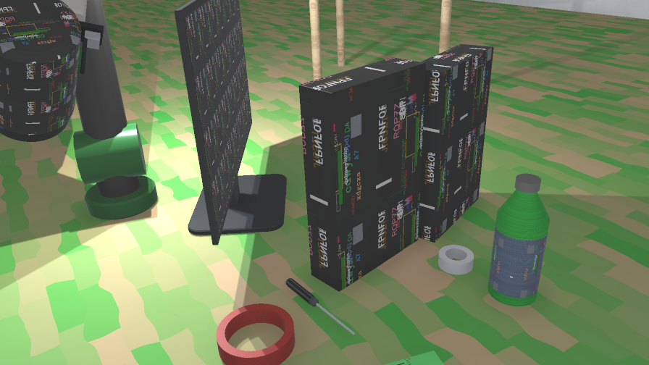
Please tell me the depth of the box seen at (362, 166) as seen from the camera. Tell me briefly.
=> It's roughly 693 mm from the lens.
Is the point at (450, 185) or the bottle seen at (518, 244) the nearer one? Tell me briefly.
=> The bottle seen at (518, 244) is in front.
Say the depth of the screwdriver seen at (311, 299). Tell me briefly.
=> Its depth is about 713 mm.
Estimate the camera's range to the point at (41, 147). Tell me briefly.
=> Maybe 1316 mm.
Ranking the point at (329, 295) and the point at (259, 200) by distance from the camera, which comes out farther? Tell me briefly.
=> The more distant is the point at (259, 200).
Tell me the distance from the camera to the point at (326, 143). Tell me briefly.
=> Maybe 650 mm.
